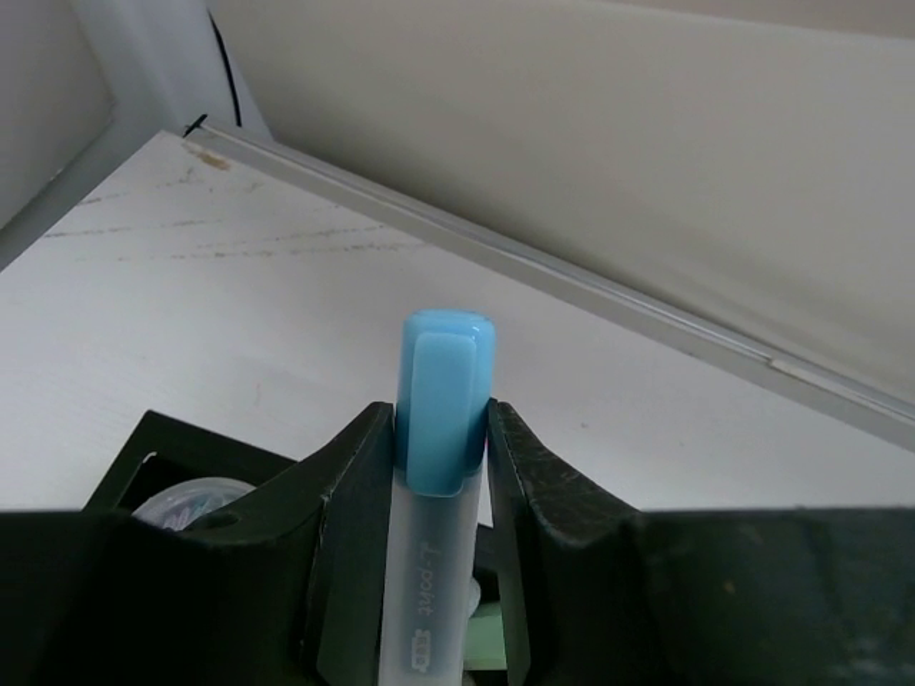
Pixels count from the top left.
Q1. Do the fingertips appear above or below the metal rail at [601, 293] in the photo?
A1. Below.

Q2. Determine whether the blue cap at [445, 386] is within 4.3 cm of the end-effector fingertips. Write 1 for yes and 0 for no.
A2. 1

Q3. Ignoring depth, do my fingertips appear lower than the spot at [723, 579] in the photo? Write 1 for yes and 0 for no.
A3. 0.

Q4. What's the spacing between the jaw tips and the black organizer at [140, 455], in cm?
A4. ~12.8 cm.

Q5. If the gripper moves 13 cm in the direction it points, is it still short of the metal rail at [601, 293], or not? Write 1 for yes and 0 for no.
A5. 1

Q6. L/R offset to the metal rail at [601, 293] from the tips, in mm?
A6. Right: 116 mm.

